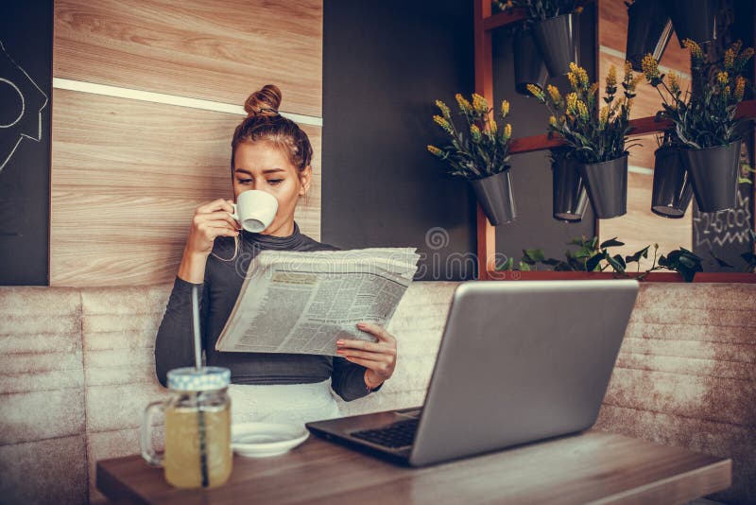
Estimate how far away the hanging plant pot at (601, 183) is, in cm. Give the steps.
Edges: (604, 160), (604, 219)
Real span ≈ 17.7 cm
Apparent span = 219 - 160 = 59 px
Focal length ≈ 620 px
Distance from the camera = focal length × real span / apparent span = 620 × 17.7 / 59 = 186.0 cm
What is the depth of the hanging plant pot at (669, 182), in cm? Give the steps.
Edges: (674, 146), (668, 218)
Real span ≈ 20.8 cm
Apparent span = √((674 - 668)² + (218 - 146)²) = 72 px
Distance from the camera = focal length × real span / apparent span = 620 × 20.8 / 72 = 179.1 cm
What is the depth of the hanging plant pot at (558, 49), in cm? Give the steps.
Edges: (550, 17), (565, 74)
Real span ≈ 18.8 cm
Apparent span = √((565 - 550)² + (74 - 17)²) = 59 px
Distance from the camera = focal length × real span / apparent span = 620 × 18.8 / 59 = 197.6 cm
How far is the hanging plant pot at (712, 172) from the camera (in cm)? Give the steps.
Edges: (712, 146), (712, 213)
Real span ≈ 17.6 cm
Apparent span = 213 - 146 = 67 px
Distance from the camera = focal length × real span / apparent span = 620 × 17.6 / 67 = 162.9 cm
